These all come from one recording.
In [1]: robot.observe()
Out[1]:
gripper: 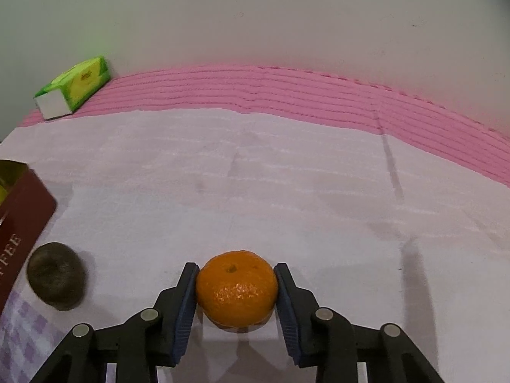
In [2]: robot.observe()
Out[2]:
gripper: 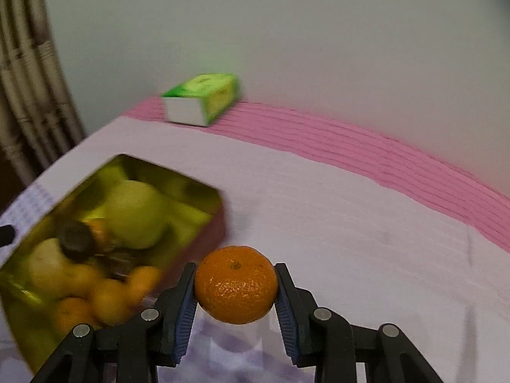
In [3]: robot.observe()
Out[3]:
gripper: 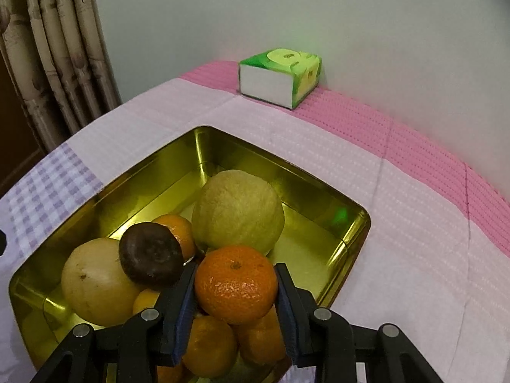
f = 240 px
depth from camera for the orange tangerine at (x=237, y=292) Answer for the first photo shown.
8.8 cm

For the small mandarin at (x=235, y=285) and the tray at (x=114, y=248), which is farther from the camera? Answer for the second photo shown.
the tray

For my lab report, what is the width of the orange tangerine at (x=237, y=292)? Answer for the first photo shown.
3.4 cm

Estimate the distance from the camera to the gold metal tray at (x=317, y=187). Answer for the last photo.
17.0 cm

